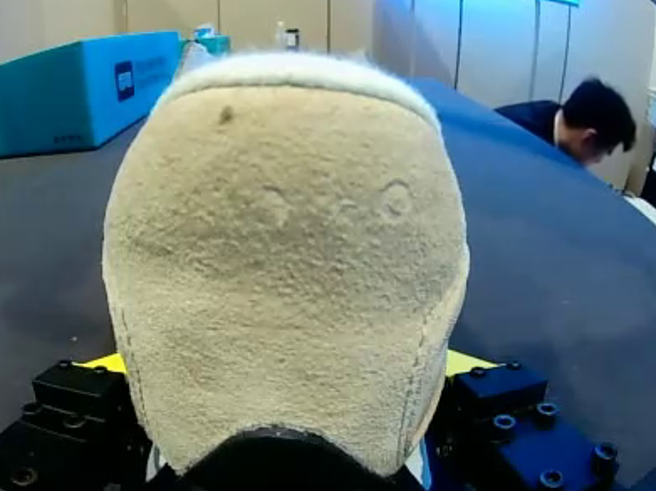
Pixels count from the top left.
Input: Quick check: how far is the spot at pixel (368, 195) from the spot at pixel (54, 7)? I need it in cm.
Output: 274 centimeters
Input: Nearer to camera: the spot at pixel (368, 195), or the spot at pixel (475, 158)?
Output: The spot at pixel (368, 195)
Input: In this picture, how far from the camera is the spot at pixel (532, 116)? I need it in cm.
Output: 90 centimeters
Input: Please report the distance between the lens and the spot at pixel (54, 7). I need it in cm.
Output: 142 centimeters
